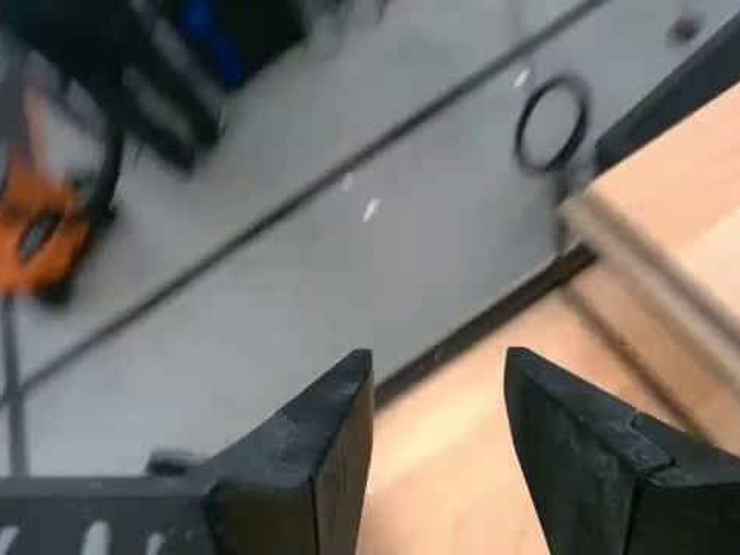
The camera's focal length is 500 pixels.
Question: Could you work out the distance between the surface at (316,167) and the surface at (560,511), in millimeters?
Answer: Around 1855 millimeters.

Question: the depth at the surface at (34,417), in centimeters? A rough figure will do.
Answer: Close to 180 centimeters.

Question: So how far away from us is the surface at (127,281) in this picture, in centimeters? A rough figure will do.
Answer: Close to 194 centimeters.

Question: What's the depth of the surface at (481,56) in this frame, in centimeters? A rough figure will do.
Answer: About 183 centimeters from the camera.

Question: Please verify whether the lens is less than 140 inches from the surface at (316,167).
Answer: yes

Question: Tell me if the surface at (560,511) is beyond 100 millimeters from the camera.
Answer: no

